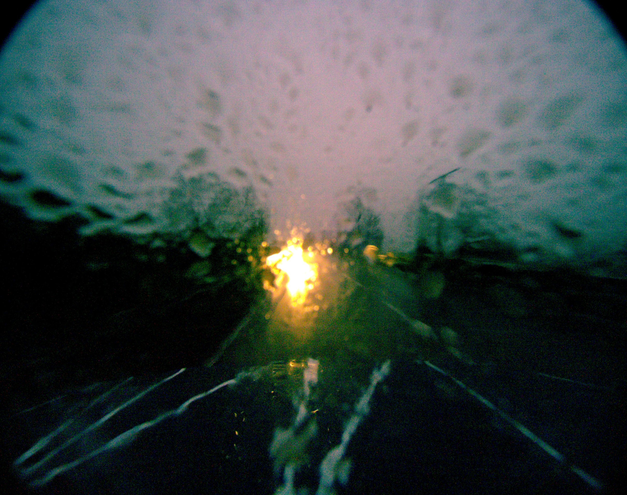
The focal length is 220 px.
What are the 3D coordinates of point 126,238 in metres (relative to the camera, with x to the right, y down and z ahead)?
(-9.09, -0.54, 10.64)

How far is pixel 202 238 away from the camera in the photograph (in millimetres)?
28893

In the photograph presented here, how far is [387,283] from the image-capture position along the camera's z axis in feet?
30.4

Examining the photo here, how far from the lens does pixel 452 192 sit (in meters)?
21.9

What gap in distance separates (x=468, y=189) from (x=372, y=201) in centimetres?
3020

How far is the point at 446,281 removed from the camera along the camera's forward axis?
375 inches

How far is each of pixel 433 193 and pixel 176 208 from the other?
3165 cm

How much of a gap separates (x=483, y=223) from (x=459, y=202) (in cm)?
543

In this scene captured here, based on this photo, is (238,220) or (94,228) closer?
(94,228)

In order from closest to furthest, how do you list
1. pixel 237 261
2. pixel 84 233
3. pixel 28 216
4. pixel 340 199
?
pixel 28 216 → pixel 84 233 → pixel 237 261 → pixel 340 199

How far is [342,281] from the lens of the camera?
984cm

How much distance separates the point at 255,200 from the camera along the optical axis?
2794 cm

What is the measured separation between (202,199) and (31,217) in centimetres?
2103

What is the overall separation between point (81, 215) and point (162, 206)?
20.3 meters

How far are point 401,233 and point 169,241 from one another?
1044 inches

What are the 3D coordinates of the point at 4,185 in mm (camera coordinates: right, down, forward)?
(-22176, -4582, 15751)

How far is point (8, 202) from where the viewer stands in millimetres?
9571

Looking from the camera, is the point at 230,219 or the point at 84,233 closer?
the point at 84,233

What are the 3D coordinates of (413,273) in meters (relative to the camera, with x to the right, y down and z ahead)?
(5.36, 1.28, 12.01)

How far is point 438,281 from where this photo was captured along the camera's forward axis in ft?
31.2

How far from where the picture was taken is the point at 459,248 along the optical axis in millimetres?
35798

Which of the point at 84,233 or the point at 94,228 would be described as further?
the point at 94,228

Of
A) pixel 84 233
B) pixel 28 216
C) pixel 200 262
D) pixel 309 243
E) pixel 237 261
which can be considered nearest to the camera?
pixel 28 216
